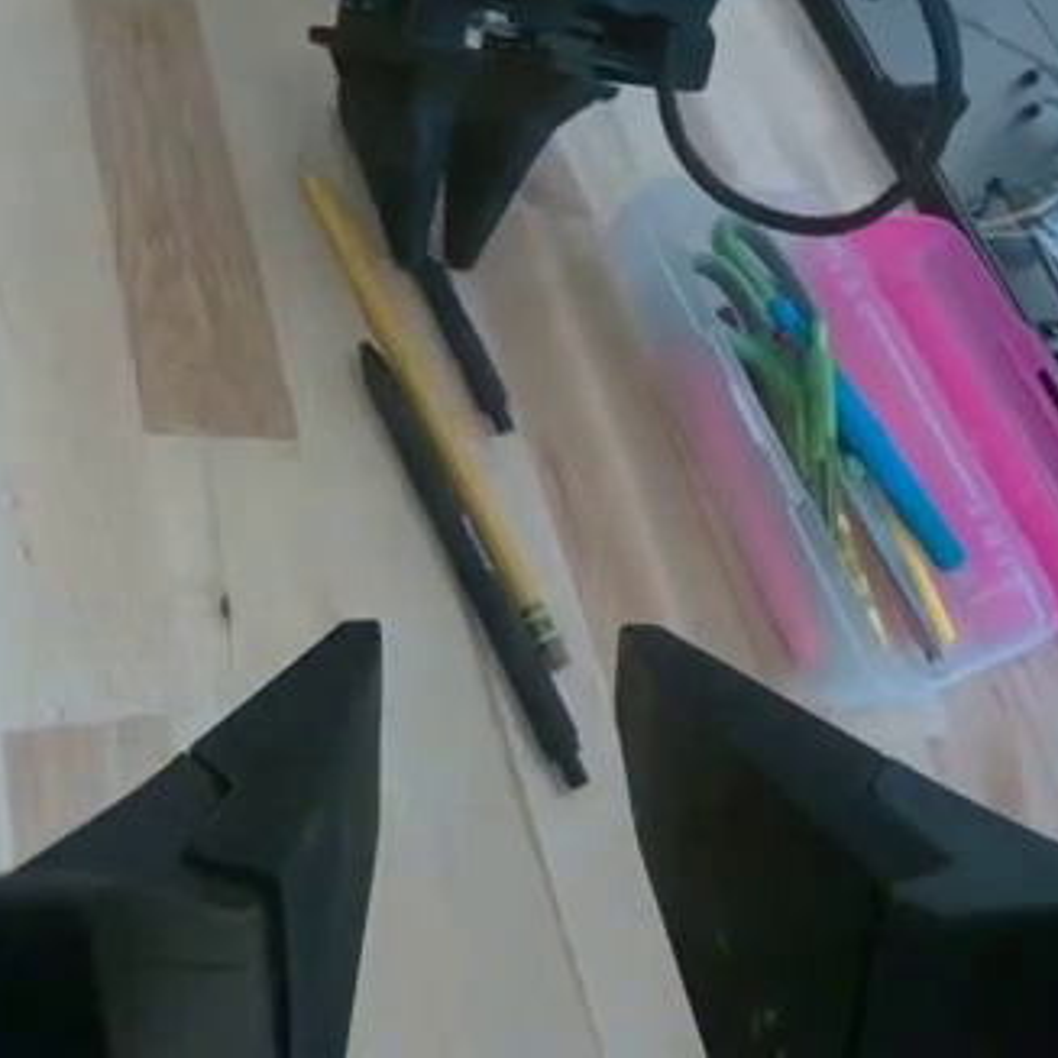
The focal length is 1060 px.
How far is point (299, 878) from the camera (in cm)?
6.4
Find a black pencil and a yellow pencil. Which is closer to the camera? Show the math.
Black pencil: pixel (483, 587), depth ≈ 30.7 cm
Yellow pencil: pixel (341, 228), depth ≈ 35.1 cm
Depths: 30.7 < 35.1
Closer: black pencil
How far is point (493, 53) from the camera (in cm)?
36.1
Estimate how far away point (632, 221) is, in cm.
40.7
